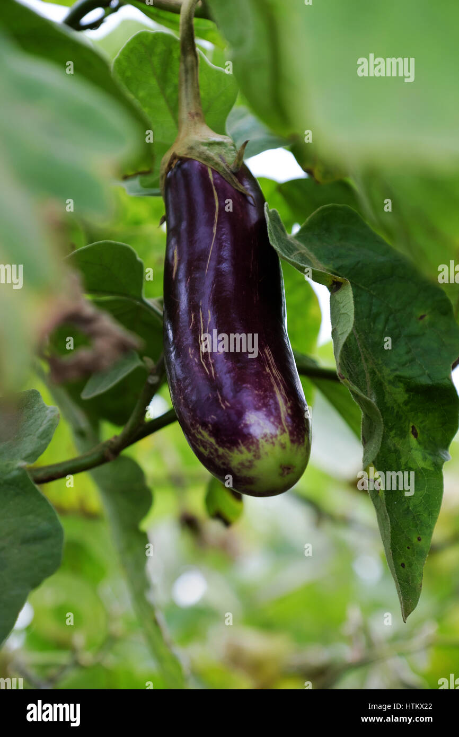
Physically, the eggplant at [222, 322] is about 0.14 m in length.
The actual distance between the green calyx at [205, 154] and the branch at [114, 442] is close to 0.16 m.
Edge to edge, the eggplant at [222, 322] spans 0.05 m.
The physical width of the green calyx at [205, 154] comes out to 0.04 m.
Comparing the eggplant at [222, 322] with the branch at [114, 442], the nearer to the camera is the eggplant.
